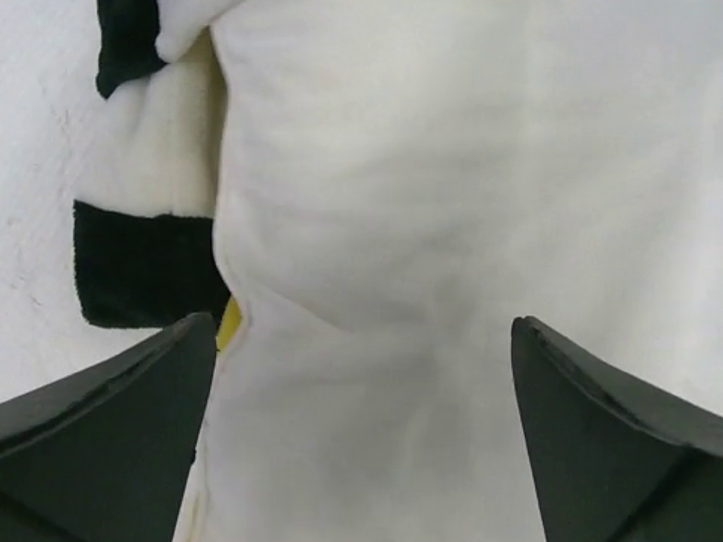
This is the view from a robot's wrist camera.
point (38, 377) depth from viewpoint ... 276 mm
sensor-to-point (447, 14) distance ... 170 mm
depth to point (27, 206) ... 268 mm
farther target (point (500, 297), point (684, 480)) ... Point (500, 297)
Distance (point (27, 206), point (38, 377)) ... 80 mm
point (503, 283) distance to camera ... 194 mm
